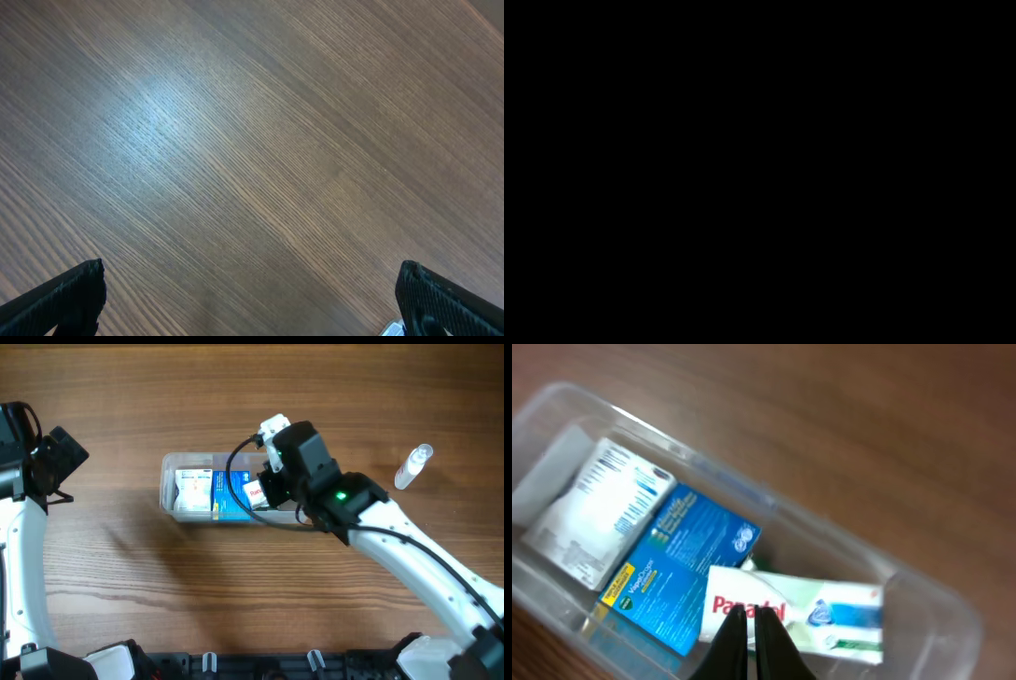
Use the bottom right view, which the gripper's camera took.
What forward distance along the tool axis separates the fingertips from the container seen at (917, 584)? 0.149 m
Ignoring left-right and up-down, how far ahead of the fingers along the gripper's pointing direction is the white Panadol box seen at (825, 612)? 0.089 m
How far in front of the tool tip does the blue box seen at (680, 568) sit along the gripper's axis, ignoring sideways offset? 0.129 m
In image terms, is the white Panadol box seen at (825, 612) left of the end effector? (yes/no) No
